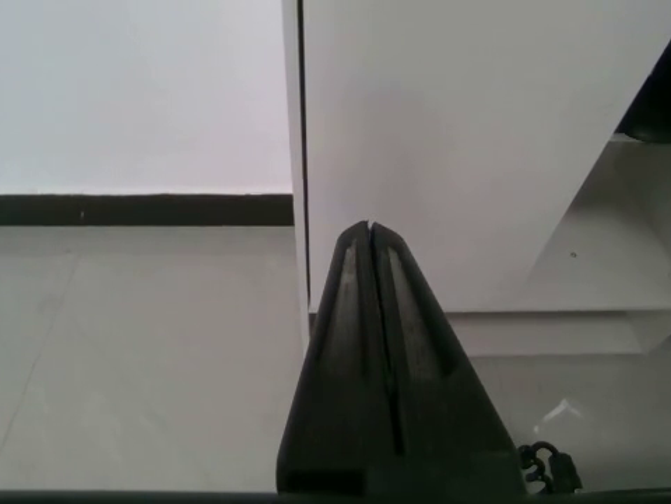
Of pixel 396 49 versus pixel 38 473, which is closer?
pixel 396 49

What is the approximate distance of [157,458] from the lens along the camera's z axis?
0.461 metres

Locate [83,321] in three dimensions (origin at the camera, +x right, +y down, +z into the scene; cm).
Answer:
(-31.0, 8.5, 55.2)

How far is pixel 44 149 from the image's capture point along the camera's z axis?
21.69 inches

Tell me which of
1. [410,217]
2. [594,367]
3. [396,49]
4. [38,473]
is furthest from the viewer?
[594,367]

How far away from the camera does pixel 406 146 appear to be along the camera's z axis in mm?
302

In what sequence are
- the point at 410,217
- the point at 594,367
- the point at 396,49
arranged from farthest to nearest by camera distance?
the point at 594,367
the point at 410,217
the point at 396,49

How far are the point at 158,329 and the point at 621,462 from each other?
539 millimetres

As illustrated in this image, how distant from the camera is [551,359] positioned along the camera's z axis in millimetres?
549

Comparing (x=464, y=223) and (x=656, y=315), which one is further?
(x=656, y=315)

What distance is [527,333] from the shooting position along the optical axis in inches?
21.83

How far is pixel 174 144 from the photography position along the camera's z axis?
0.554 meters

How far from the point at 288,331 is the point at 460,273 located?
236 mm

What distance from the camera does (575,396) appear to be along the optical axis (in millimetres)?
519

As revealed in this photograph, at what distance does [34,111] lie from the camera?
515 mm

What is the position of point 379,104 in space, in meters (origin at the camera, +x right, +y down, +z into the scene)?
(0.027, -0.090, 0.277)

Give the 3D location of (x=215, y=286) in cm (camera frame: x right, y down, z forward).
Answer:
(-15.5, 4.4, 58.7)

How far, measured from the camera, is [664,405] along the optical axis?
1.691 feet

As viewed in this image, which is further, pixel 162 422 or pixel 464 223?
pixel 162 422

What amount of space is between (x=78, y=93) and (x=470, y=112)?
1.438ft

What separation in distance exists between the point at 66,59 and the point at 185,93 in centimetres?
12.3

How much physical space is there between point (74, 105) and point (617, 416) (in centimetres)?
70.7

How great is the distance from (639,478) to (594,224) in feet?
0.884
